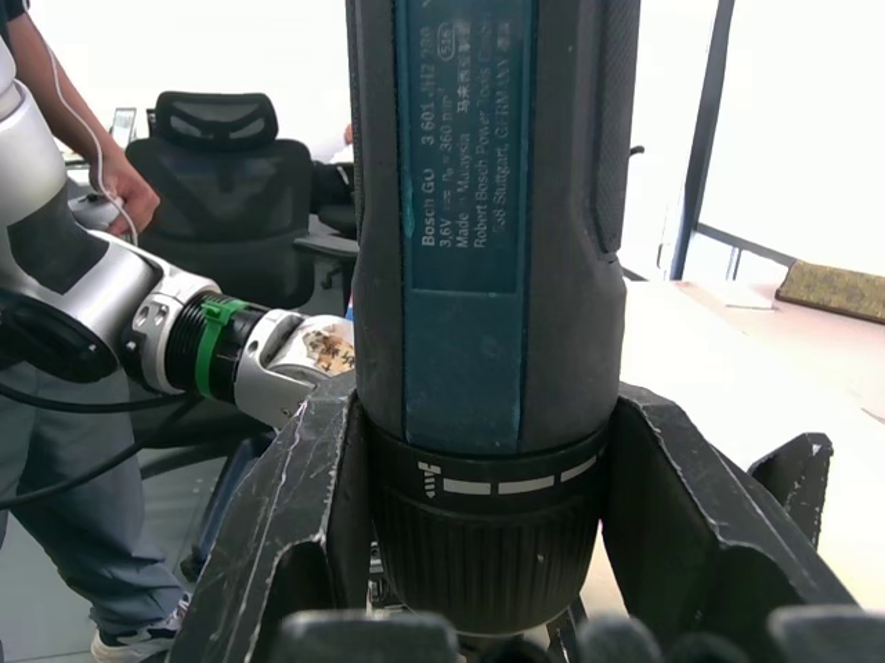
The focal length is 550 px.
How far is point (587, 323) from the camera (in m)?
0.067
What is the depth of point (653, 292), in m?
0.661
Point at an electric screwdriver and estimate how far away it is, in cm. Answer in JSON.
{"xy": [492, 104], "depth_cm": 5.9}
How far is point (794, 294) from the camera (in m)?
0.631
